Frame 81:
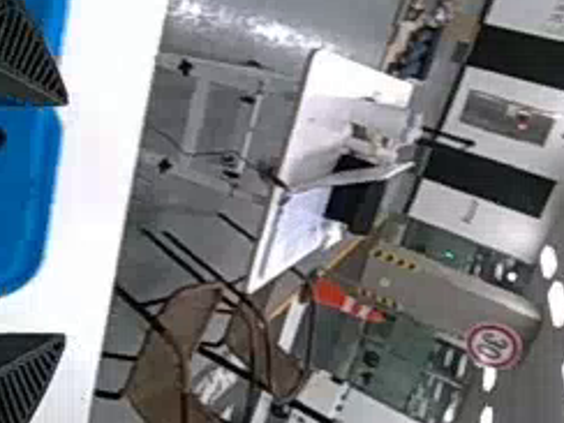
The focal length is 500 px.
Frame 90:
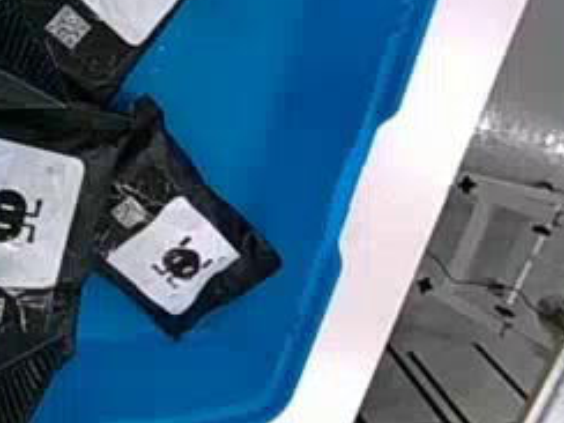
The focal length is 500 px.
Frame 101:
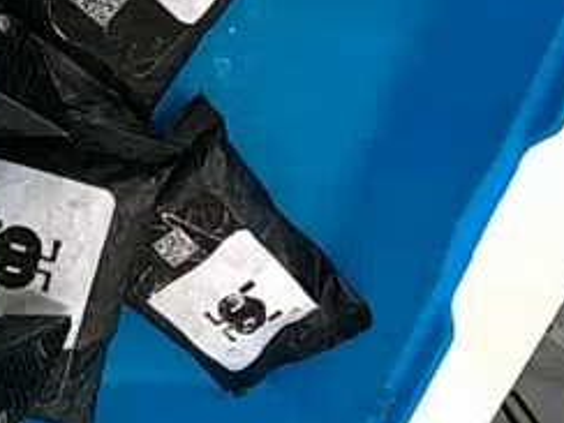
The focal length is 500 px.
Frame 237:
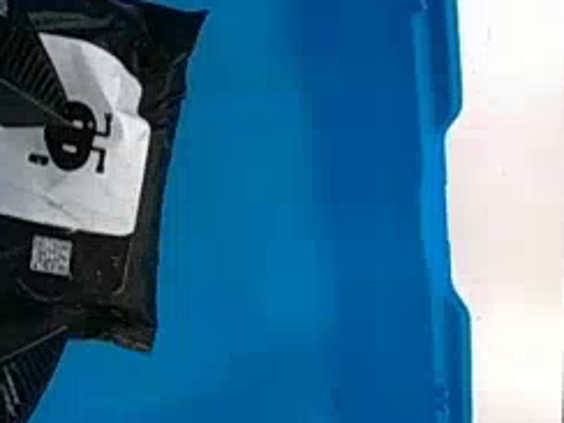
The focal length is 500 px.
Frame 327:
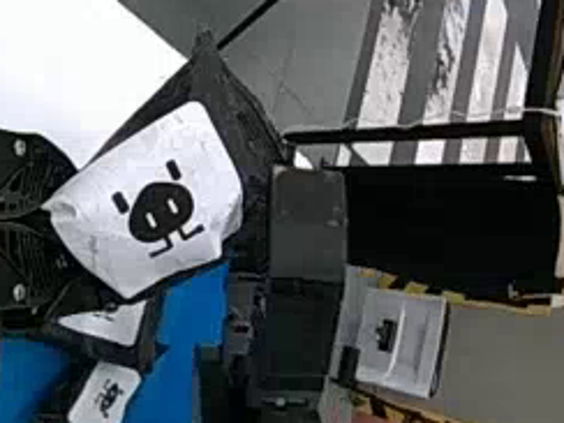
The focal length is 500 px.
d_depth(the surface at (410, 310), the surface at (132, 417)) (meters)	1.91
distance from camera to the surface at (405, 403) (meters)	2.31
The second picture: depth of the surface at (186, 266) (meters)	0.28
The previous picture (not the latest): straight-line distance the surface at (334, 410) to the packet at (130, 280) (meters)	0.17
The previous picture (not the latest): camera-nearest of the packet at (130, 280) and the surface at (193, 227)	packet at (130, 280)
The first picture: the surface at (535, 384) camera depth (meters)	6.35
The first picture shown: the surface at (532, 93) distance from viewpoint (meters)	8.68
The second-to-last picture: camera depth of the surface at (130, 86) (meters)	0.18
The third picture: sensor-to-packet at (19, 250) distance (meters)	0.15
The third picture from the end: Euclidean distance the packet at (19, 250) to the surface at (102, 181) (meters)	0.03
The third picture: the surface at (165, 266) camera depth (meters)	0.20
